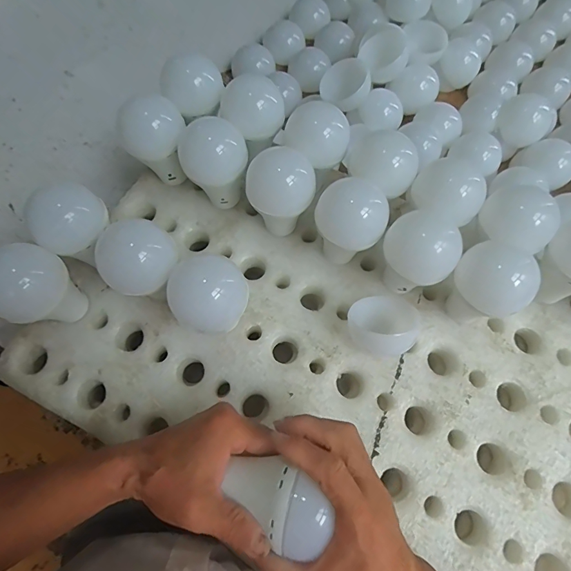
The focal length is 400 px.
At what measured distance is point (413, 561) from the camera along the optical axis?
268 millimetres

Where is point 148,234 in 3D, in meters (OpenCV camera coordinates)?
(-0.117, -0.043, 0.338)

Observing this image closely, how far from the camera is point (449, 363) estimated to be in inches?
15.56

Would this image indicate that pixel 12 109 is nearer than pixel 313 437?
No

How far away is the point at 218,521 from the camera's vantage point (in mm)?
252

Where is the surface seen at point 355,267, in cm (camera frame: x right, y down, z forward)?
(7.4, -1.9, 41.9)

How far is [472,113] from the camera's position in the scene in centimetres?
53.9

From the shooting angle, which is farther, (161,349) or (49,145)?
(49,145)

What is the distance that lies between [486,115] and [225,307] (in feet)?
1.479

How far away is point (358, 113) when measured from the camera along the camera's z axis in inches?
20.85

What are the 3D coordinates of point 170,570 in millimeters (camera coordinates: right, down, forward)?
(-95, 235, 326)

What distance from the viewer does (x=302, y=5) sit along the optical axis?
0.622 metres

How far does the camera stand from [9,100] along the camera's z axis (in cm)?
57.2

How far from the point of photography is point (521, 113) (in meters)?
0.512

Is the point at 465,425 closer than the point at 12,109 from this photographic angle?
Yes

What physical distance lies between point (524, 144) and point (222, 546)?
604 millimetres

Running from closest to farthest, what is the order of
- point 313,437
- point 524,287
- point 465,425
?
point 313,437
point 524,287
point 465,425

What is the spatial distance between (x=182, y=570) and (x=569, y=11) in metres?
0.911

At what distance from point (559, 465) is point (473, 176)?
0.272 m

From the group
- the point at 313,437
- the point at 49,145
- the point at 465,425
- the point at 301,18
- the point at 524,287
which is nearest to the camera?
the point at 313,437

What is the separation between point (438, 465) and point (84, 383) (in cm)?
33.3

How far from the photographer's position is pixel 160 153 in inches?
15.46

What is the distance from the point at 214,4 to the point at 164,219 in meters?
0.509
